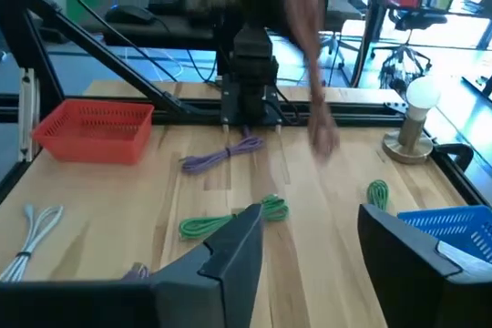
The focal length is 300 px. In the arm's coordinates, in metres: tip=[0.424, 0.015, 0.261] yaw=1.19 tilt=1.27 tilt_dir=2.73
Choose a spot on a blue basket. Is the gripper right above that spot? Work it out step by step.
Blue basket: pixel (468, 227)
Spot straight below the gripper: below the image
Error right in the image ≈ 0.283 m
Error up in the image ≈ 0.215 m
Image right, in the arm's axes = (cos(yaw), sin(yaw)) = (cos(1.19), sin(1.19)) = (0.372, 0.928)
Image up, in the arm's axes = (-sin(yaw), cos(yaw)) = (-0.928, 0.372)
Move = error right × image right + error up × image up = 0.283 × (0.372, 0.928) + 0.215 × (-0.928, 0.372) = (-0.094, 0.343) m
Goal = tip + move = (0.424, 0.015) + (-0.094, 0.343) = (0.330, 0.358) m
Distance to move = √((-0.094)² + 0.343²) = 0.356 m
Lined up (within 0.02 m)? 0.356 ≥ 0.02, so no
